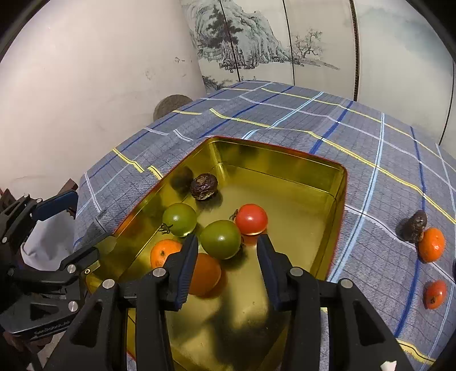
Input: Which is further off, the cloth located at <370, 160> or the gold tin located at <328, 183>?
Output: the cloth
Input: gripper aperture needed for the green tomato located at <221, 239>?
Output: about 3.5 cm
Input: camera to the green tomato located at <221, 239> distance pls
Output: about 14.3 cm
